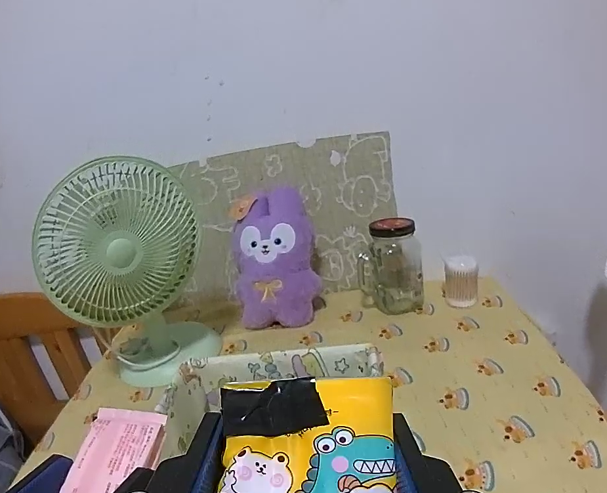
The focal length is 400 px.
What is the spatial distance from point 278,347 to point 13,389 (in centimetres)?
78.2

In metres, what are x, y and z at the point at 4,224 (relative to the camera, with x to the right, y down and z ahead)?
(-0.648, -0.080, 0.712)

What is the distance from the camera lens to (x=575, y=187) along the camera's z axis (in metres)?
0.661

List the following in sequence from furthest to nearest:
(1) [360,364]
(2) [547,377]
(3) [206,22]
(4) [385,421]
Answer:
(3) [206,22], (2) [547,377], (1) [360,364], (4) [385,421]

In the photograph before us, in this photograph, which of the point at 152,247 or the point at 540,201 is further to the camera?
the point at 540,201

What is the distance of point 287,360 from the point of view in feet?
1.234

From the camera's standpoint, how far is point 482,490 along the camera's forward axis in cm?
27.7

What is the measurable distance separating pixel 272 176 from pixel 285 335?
0.889ft

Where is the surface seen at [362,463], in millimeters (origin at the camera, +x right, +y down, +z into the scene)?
(15, 52, 88)

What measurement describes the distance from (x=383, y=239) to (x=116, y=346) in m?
0.502

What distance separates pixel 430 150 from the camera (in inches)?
26.17

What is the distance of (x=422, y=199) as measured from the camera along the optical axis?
689mm

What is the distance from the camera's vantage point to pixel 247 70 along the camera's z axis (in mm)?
638

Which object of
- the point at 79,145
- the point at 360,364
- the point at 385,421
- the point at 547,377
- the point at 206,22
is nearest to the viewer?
the point at 385,421

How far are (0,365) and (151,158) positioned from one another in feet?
2.213

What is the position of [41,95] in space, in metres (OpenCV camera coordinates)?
(-0.508, -0.326, 0.641)

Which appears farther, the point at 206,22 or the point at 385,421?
the point at 206,22

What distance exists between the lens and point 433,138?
2.161 feet

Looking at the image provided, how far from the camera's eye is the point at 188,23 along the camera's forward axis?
612 millimetres

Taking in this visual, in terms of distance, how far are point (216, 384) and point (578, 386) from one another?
414 millimetres

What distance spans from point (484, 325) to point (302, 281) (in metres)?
0.287

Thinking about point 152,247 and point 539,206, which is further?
point 539,206

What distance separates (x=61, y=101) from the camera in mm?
647
